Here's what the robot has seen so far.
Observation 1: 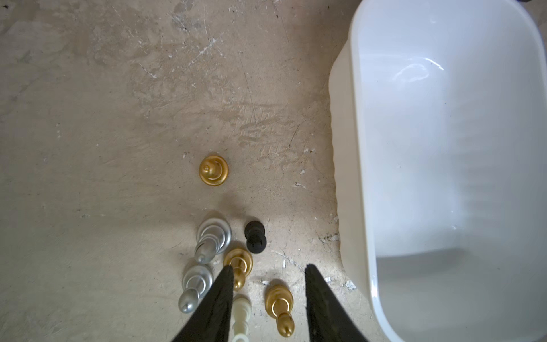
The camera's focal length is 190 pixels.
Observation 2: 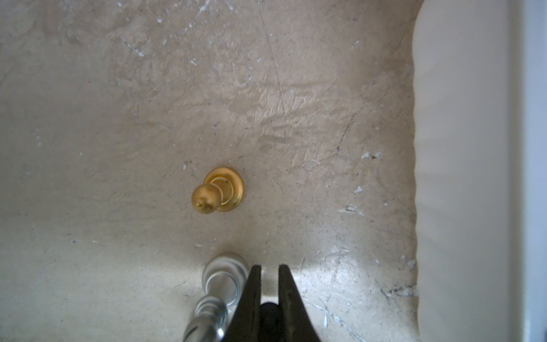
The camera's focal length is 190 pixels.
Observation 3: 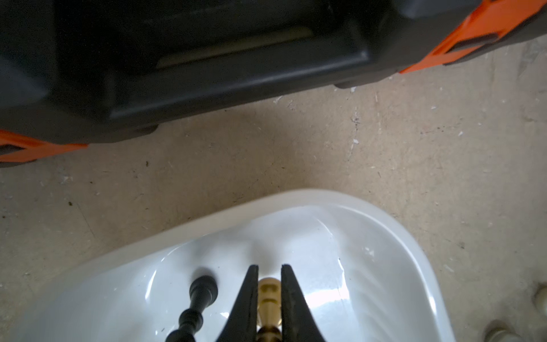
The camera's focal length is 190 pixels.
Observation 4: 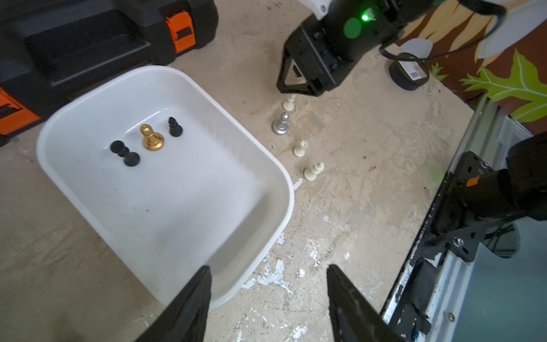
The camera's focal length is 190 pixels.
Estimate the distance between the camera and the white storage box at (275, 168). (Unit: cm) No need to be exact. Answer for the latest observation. Seen from the camera, the white storage box at (275, 168) lies at a depth of 23 cm.
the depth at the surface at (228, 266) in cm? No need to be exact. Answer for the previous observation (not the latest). From where the picture was taken, the surface at (228, 266) is about 13 cm away.
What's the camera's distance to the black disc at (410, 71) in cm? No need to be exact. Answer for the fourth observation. Along the camera's viewing axis, the black disc at (410, 71) is 41 cm out.
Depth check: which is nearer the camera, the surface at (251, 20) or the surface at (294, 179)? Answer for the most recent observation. Of the surface at (251, 20) and the surface at (294, 179), nearest the camera position is the surface at (294, 179).
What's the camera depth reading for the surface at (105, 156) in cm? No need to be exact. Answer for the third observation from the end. Seen from the camera, the surface at (105, 156) lies at a depth of 13 cm.
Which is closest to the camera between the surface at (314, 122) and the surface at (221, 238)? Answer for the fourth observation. Checking the surface at (314, 122) against the surface at (221, 238), the one with less depth is the surface at (221, 238).
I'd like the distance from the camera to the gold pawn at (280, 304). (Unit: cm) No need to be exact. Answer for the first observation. The range from the camera to the gold pawn at (280, 304) is 16 cm.
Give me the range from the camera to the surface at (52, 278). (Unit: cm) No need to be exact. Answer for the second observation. In camera coordinates, the surface at (52, 278) has a depth of 13 cm.
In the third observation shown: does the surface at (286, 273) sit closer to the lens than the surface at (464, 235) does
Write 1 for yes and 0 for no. 1
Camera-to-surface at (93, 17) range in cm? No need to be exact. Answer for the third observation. From where the picture was taken, the surface at (93, 17) is about 7 cm away.
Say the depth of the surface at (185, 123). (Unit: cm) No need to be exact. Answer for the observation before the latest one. The estimated depth of the surface at (185, 123) from the camera is 13 cm.
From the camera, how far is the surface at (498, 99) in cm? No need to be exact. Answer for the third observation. The camera sees the surface at (498, 99) at a depth of 14 cm.
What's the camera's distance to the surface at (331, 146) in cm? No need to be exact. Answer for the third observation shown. Measured from the camera, the surface at (331, 146) is 14 cm away.
